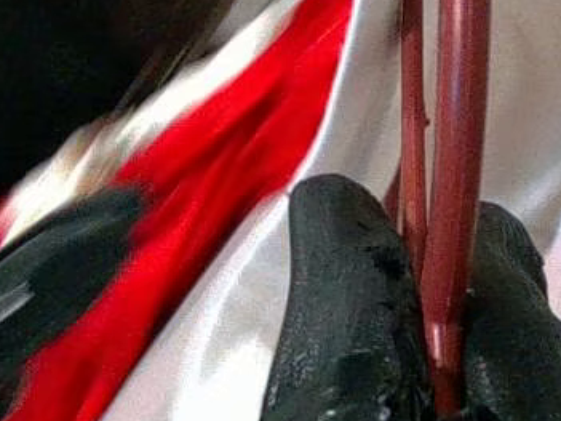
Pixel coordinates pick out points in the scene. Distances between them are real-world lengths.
point-to-point distance the spot at pixel 248,108–the spot at pixel 282,127: 7 cm.
the spot at pixel 435,312 range from camera: 6 cm.
nearer item, the spot at pixel 282,127 vs the spot at pixel 109,216: The spot at pixel 109,216.
